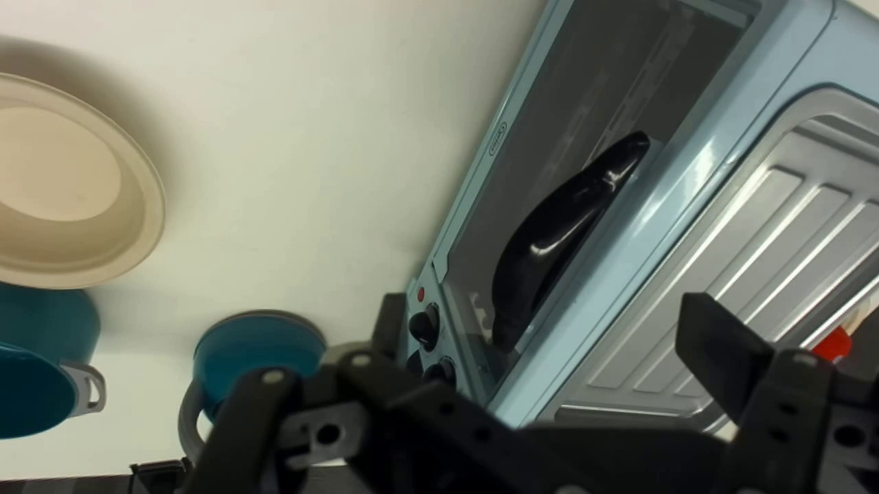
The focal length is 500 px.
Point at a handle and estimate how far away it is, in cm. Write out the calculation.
Position in the image: (551, 234)
Opposite edges: (494, 319), (614, 143)
Span in the image = sqrt((614 - 494)^2 + (319 - 143)^2) = 213 px
Actual span ≈ 11.0 cm
Distance from the camera = focal length * actual span / span in the image = 500 * 11.0 / 213 = 25.8 cm
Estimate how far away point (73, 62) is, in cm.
31.1
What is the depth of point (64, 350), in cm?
36.8
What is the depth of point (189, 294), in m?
0.440
